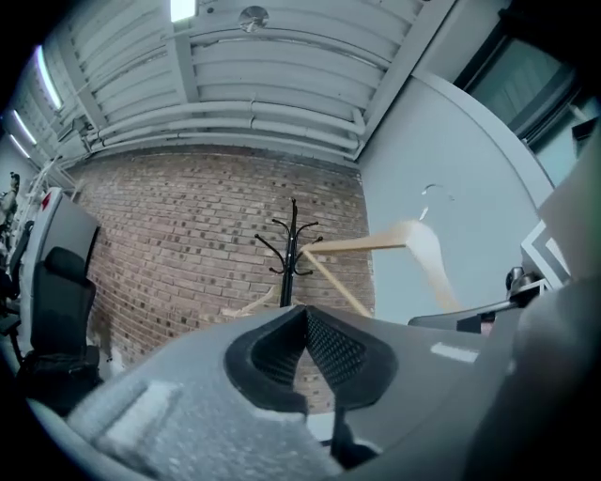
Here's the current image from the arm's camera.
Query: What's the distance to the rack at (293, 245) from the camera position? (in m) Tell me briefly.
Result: Around 0.748m.
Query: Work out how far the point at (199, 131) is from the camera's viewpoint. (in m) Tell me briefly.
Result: It's 0.990m away.
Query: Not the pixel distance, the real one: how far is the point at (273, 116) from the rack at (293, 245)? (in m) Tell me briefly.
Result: Best guess: 1.374m.
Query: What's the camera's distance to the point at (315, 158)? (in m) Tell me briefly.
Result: Around 1.333m.
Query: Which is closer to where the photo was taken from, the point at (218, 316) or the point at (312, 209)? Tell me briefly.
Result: The point at (218, 316) is nearer the lens.
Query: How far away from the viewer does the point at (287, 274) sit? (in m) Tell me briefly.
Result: Approximately 0.679m.
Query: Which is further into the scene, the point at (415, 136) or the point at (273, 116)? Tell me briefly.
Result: the point at (273, 116)
